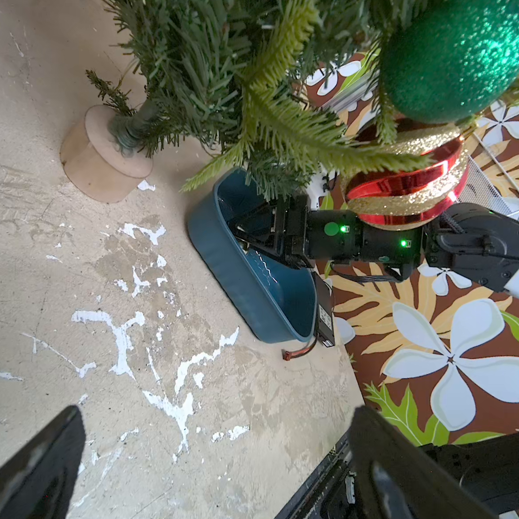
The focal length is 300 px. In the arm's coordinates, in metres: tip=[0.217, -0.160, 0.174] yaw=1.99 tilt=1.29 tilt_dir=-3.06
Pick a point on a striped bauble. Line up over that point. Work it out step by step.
Striped bauble: pixel (408, 186)
Going straight down, the gripper lands at: (14, 463)
Offset right in the image ≈ 0.087 m
Offset up in the image ≈ 0.124 m
Image right, in the arm's axes = (cos(yaw), sin(yaw)) = (cos(1.99), sin(1.99)) = (-0.407, 0.913)
Image up, in the arm's axes = (-sin(yaw), cos(yaw)) = (-0.913, -0.407)
Move = offset right * image right + offset up * image up = 0.087 * (-0.407, 0.913) + 0.124 * (-0.913, -0.407) = (-0.149, 0.029) m
Goal = tip + move = (0.217, -0.160) + (-0.149, 0.029) = (0.068, -0.131) m
Length of the move = sqrt((-0.149)^2 + 0.029^2) = 0.152 m
Already lined up (within 0.02 m)? 0.152 >= 0.02, so no
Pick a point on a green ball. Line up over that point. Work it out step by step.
Green ball: pixel (458, 57)
Going straight down, the gripper lands at: (14, 463)
Offset right in the image ≈ 0.027 m
Offset up in the image ≈ 0.123 m
Image right, in the arm's axes = (cos(yaw), sin(yaw)) = (cos(1.99), sin(1.99)) = (-0.407, 0.913)
Image up, in the arm's axes = (-sin(yaw), cos(yaw)) = (-0.913, -0.407)
Move = offset right * image right + offset up * image up = 0.027 * (-0.407, 0.913) + 0.123 * (-0.913, -0.407) = (-0.123, -0.025) m
Goal = tip + move = (0.217, -0.160) + (-0.123, -0.025) = (0.094, -0.185) m
Length of the move = sqrt((-0.123)^2 + (-0.025)^2) = 0.126 m
Already lined up (within 0.02 m)? 0.126 >= 0.02, so no
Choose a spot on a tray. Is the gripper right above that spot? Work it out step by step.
Tray: pixel (237, 278)
Going straight down, the gripper lands at: (14, 463)
Offset right in the image ≈ 0.177 m
Offset up in the image ≈ 0.197 m
Image right, in the arm's axes = (cos(yaw), sin(yaw)) = (cos(1.99), sin(1.99)) = (-0.407, 0.913)
Image up, in the arm's axes = (-sin(yaw), cos(yaw)) = (-0.913, -0.407)
Move = offset right * image right + offset up * image up = 0.177 * (-0.407, 0.913) + 0.197 * (-0.913, -0.407) = (-0.252, 0.081) m
Goal = tip + move = (0.217, -0.160) + (-0.252, 0.081) = (-0.035, -0.079) m
Length of the move = sqrt((-0.252)^2 + 0.081^2) = 0.265 m
Lined up (within 0.02 m)? 0.265 >= 0.02, so no
